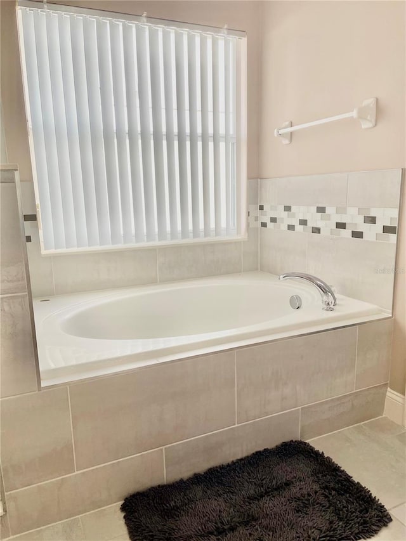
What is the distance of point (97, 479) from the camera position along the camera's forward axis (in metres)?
1.43

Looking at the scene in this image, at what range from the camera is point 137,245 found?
2490mm

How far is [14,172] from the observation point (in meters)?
1.12

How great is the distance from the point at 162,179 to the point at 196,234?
0.42m

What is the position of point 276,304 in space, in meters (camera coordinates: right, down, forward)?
(0.45, 0.20, 2.45)

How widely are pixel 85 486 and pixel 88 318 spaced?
0.90 meters

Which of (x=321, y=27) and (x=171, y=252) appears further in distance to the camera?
(x=171, y=252)

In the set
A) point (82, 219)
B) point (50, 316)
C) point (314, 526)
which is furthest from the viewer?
point (82, 219)

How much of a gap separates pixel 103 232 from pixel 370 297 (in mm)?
1529

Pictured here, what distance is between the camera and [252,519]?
1.37 m

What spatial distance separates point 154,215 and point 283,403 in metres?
1.37

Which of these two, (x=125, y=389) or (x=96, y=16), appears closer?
(x=125, y=389)

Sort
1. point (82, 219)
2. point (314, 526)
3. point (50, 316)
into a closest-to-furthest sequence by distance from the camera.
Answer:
point (314, 526)
point (50, 316)
point (82, 219)

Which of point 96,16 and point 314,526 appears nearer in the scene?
point 314,526

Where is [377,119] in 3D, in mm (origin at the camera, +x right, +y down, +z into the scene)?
(808, -700, 1873)

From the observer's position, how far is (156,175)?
2.48 metres

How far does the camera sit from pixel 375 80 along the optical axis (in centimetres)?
186

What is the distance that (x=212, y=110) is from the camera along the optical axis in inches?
101

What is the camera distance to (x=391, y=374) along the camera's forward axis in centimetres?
199

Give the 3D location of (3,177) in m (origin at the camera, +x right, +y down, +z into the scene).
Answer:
(-0.55, -0.26, 1.11)

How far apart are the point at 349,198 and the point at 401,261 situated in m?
0.43

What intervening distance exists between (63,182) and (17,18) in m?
0.83

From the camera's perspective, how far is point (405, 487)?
1520mm
